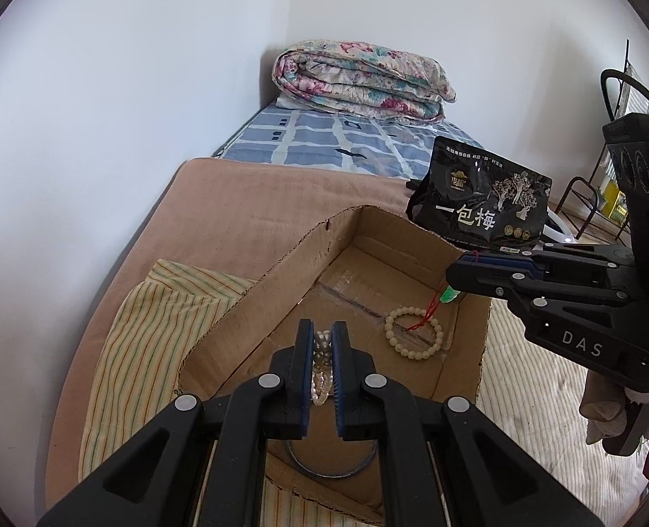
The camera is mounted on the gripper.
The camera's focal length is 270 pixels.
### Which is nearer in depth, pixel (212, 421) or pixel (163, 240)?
Pixel (212, 421) is nearer.

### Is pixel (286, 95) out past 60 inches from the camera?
no

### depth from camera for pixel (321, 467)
Close to 6.0 inches.

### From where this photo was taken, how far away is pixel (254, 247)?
Approximately 12.5 inches.

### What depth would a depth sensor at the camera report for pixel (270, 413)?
Depth: 2.7 inches.

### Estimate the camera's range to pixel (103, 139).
It's about 7.9 inches away.

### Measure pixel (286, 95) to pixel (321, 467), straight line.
~43.1 inches

